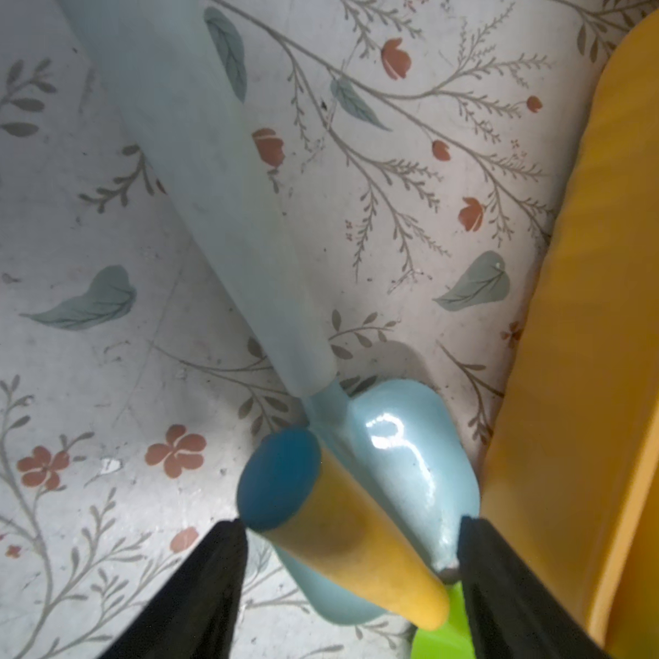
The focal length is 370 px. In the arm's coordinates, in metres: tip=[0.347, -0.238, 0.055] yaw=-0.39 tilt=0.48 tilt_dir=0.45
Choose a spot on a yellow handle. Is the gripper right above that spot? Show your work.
Yellow handle: at (351, 541)
Going straight down, the gripper lands at: (346, 537)
Offset right in the picture ≈ 0.001 m
Offset up in the picture ≈ 0.000 m
Picture right, in the arm's axes = (cos(yaw), sin(yaw)) = (cos(-0.39), sin(-0.39)) = (0.925, -0.380)
Picture up, in the arm's axes = (-sin(yaw), cos(yaw)) = (0.380, 0.925)
Move = offset right × picture right + offset up × picture up = 0.001 × (0.925, -0.380) + 0.000 × (0.380, 0.925) = (0.001, 0.000) m
Goal = tip + move = (0.347, -0.238) + (0.001, 0.000) = (0.348, -0.238) m
Distance to move = √(0.001² + 0.000²) = 0.001 m
Lined up (within 0.02 m)? 0.001 < 0.02, so yes
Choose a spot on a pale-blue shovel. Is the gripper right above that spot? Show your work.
Pale-blue shovel: at (397, 456)
Going straight down, the gripper lands at: (346, 537)
Offset right in the picture ≈ 0.028 m
Offset up in the picture ≈ 0.005 m
Picture right, in the arm's axes = (cos(yaw), sin(yaw)) = (cos(-0.39), sin(-0.39)) = (0.925, -0.380)
Picture up, in the arm's axes = (-sin(yaw), cos(yaw)) = (0.380, 0.925)
Move = offset right × picture right + offset up × picture up = 0.028 × (0.925, -0.380) + 0.005 × (0.380, 0.925) = (0.028, -0.006) m
Goal = tip + move = (0.347, -0.238) + (0.028, -0.006) = (0.375, -0.244) m
Distance to move = √(0.028² + (-0.006)²) = 0.029 m
Lined up (within 0.02 m)? 0.029 ≥ 0.02, so no
